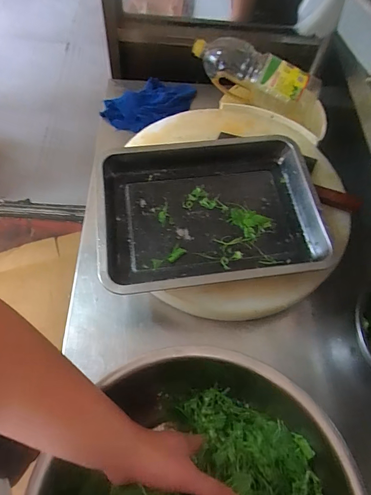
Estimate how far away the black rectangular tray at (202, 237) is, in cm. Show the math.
Edge pixels: (96, 229), (319, 199)
Real span ~ 40.4 cm
Span in the image = sqrt((319 - 96)**2 + (229 - 199)**2) = 225 px
Focal length ~ 350 px
Depth = focal length * real span / span in the image = 350 * 40.4 / 225 = 62.8 cm
